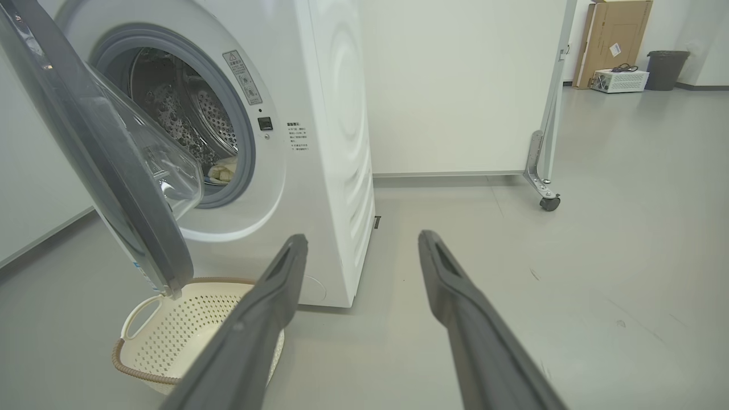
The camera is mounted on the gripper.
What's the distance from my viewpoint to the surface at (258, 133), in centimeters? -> Roughly 49.3 cm.
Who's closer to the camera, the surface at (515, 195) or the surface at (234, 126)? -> The surface at (234, 126), by the look of it.
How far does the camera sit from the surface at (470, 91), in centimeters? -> Somewhere near 100.8 cm.
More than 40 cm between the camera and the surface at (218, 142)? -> Yes.
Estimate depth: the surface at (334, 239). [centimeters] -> 57.0 cm or so.
